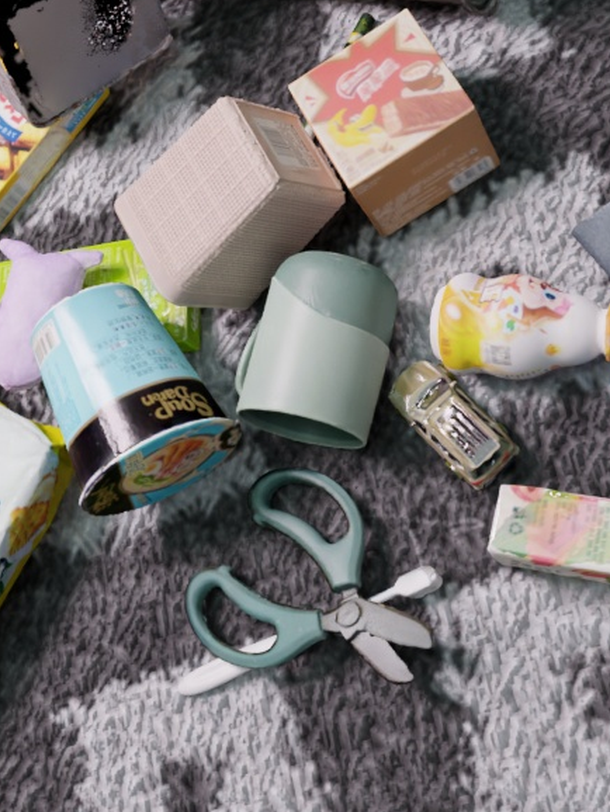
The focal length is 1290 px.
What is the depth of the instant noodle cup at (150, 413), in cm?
81.7
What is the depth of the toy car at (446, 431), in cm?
78.3
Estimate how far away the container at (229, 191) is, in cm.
83.0
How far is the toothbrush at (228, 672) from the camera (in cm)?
78.1
